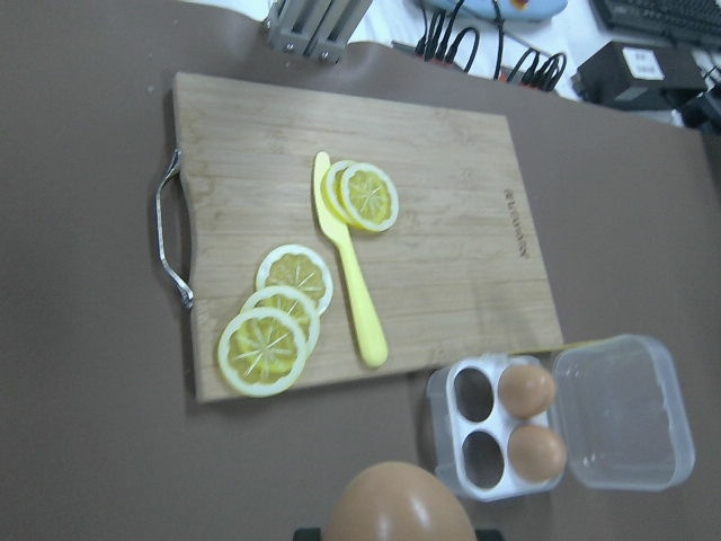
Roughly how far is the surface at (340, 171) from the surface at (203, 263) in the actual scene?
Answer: 15.8 cm.
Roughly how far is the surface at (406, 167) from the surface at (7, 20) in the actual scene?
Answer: 35.7 cm.
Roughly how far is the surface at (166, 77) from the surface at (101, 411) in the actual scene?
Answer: 28.1 cm.
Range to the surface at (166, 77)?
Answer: 44.6 cm.
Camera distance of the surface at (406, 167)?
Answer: 53.6 cm.
